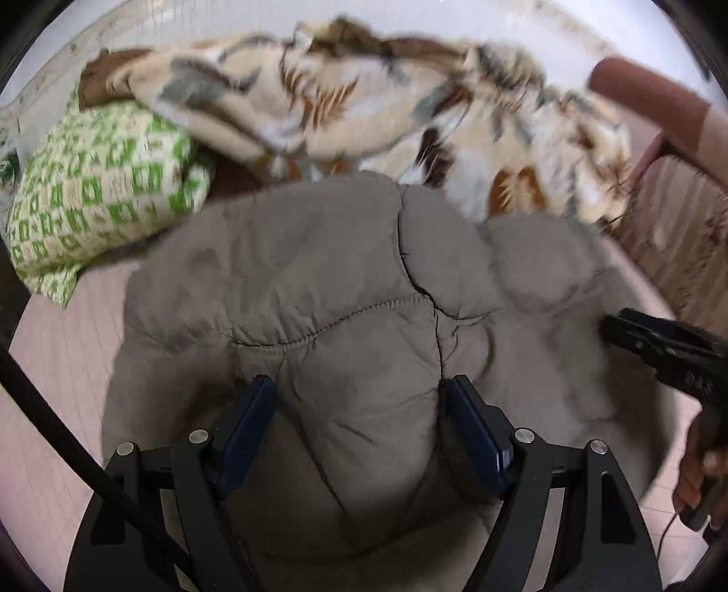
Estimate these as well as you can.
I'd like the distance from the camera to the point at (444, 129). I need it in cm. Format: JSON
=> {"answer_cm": 32.4}
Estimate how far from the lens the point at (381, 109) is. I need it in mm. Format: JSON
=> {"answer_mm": 311}
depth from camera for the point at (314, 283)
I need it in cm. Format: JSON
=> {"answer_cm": 13.9}
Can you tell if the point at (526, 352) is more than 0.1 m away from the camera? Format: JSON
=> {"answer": true}
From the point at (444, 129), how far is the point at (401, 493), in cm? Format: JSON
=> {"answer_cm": 40.6}
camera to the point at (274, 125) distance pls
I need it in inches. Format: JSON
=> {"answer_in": 10.3}
